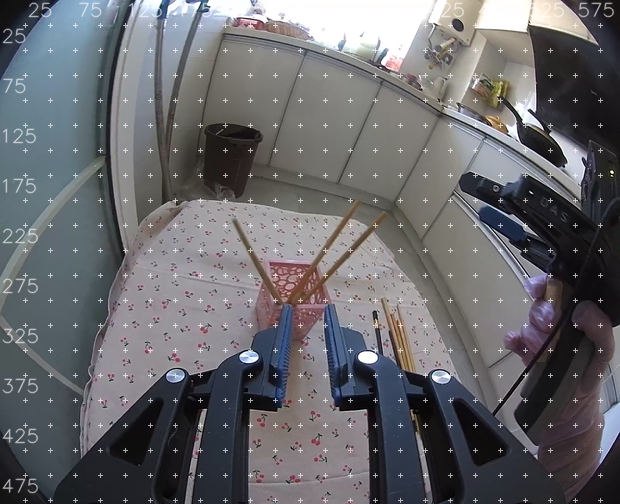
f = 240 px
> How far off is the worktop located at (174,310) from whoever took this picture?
309mm
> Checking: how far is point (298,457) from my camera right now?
213mm
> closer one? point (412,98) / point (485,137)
Point (485,137)
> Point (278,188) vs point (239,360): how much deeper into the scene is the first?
1182mm
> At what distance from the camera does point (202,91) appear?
809mm
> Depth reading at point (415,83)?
1056mm
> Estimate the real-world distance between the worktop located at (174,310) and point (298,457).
267mm
